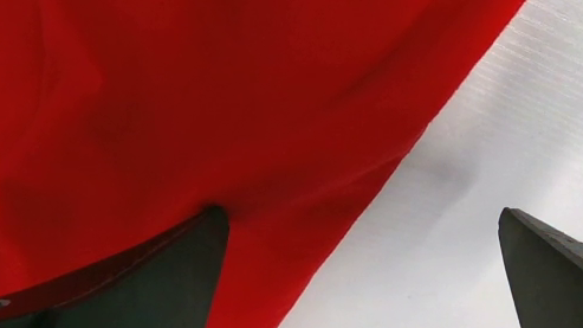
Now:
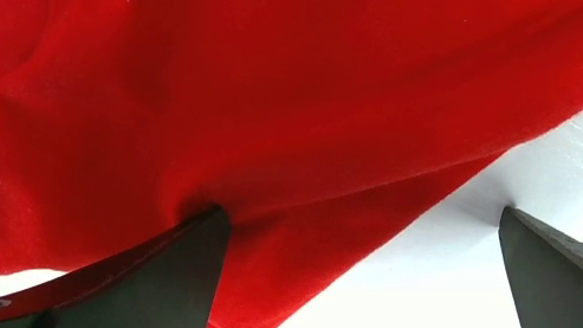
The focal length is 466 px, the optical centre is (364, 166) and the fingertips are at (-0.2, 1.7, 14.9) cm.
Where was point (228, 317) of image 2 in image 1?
out of view
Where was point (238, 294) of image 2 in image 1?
[228, 313]
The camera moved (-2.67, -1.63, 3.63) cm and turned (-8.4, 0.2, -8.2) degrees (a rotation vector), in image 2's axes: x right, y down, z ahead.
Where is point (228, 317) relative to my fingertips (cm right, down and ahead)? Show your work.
Match in image 1: out of view, so can't triangulate
Depth by eye: about 17.4 cm
Right of the camera = (x - centre x) * depth / focal length = (228 - 364) * 17.4 / 466 = -5.1 cm
Down from the camera = (y - centre y) * depth / focal length = (317 - 166) * 17.4 / 466 = 5.6 cm
Offset = (right, down, depth) - fingertips = (-5.1, 5.6, 17.4) - (-0.2, 1.7, 14.9) = (-4.9, 3.9, 2.5) cm
Would the fingertips close on that exact spot? no
